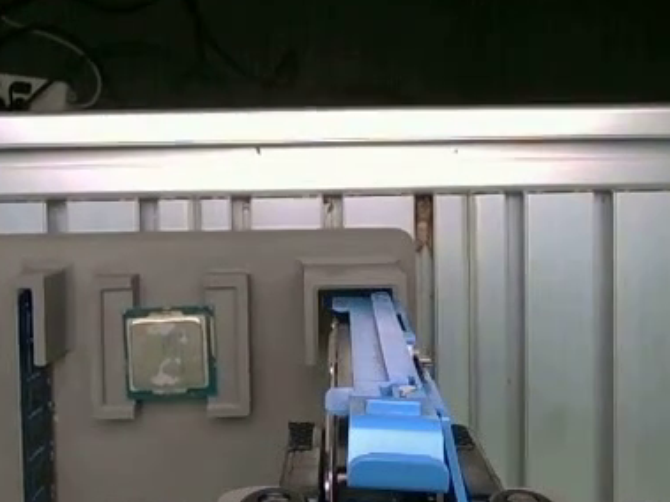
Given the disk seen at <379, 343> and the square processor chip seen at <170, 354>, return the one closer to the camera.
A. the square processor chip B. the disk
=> B.
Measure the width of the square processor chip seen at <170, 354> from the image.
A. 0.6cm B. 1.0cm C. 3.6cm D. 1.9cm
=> C.
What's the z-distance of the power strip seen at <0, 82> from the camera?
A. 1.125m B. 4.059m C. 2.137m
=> A.
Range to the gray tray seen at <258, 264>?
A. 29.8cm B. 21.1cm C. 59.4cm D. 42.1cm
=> A.
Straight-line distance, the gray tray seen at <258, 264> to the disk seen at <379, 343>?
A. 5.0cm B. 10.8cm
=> B.
